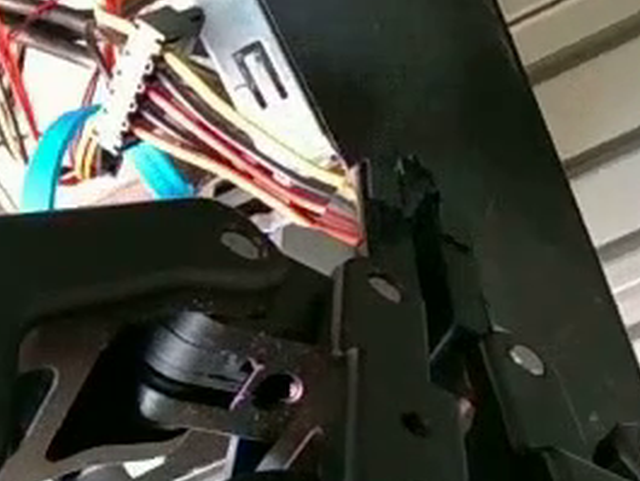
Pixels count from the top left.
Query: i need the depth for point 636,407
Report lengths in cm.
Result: 19.5
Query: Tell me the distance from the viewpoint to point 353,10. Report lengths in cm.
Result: 16.1
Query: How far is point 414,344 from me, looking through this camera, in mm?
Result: 108
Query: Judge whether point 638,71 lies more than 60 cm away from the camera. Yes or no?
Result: No.
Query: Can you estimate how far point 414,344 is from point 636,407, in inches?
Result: 4.2
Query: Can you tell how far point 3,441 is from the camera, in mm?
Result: 74
